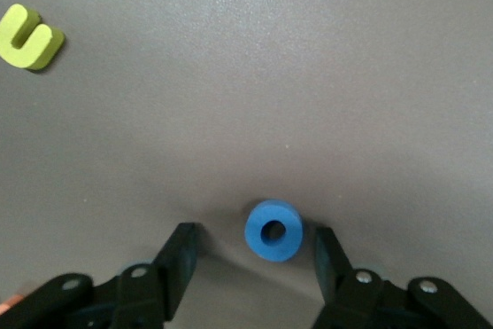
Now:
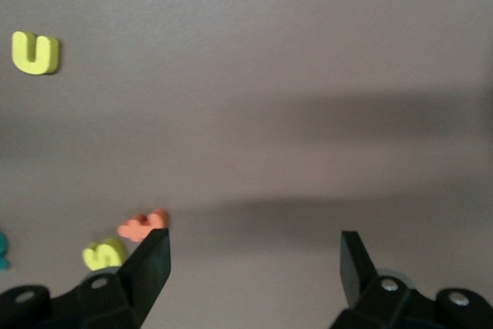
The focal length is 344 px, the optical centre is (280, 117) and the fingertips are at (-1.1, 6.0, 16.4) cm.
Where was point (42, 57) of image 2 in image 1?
[32, 49]
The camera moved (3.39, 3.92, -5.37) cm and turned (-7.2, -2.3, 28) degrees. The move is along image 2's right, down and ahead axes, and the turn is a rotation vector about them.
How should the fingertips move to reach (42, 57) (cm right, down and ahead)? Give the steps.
Match in image 1: (32, 49)
Lens distortion: small
Corrected for the turn = (32, 49) rotated by (7.2, 2.3, -28) degrees = (37, 128)
Parallax in y = 128 - 57 = 71 px
Pixels from centre = 128 - 117 = 11 px
Depth = (focal length * move down - pixels from centre * move ahead) / parallax = (344 * 3.92 - 11 * (-5.37)) / 71 = (1348.48 - (-59.07)) / 71 = 1407.55 / 71 = 19.8 cm
Right of the camera = (x - centre x) * depth / focal length = (42 - 280) * 19.8 / 344 = -13.7 cm
Down from the camera = (y - centre y) * depth / focal length = (57 - 117) * 19.8 / 344 = -3.5 cm
From the fingertips = (right, down, depth) - fingertips = (-13.7, -3.5, 19.8) - (-1.1, 6.0, 16.4) = (-12.6, -9.5, 3.4) cm
Between the fingers? no
